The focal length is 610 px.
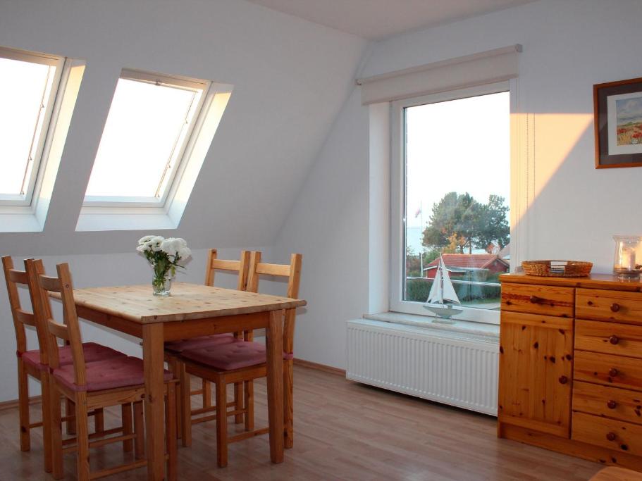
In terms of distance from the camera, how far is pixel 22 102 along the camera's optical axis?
3587 millimetres

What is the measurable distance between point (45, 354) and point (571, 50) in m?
3.08

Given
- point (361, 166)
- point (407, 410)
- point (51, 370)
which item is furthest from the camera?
point (361, 166)

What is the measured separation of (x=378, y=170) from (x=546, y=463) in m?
2.27

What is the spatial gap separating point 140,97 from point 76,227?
0.93 m

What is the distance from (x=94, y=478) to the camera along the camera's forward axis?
2.53 meters

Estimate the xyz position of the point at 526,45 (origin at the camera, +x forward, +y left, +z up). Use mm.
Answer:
(3510, -1179, 1119)

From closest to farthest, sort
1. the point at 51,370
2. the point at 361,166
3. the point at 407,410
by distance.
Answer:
1. the point at 51,370
2. the point at 407,410
3. the point at 361,166

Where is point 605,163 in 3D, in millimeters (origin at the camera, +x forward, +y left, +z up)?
(3218, -1494, 404)

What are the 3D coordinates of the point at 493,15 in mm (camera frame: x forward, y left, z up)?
(3660, -1031, 1347)

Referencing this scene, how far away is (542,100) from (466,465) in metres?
2.02

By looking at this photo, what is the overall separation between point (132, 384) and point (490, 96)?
8.96 feet

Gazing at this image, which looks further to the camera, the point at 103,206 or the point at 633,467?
the point at 103,206

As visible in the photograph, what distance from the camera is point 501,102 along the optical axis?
3.82m

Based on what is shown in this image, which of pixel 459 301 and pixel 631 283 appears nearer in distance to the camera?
pixel 631 283

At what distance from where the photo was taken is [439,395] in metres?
3.71

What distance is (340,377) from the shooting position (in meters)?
4.51

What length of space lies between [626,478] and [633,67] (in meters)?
2.27

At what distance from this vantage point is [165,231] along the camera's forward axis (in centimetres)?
434

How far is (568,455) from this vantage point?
2982mm

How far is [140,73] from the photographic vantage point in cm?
373

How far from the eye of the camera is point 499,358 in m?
3.29

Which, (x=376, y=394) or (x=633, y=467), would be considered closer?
(x=633, y=467)
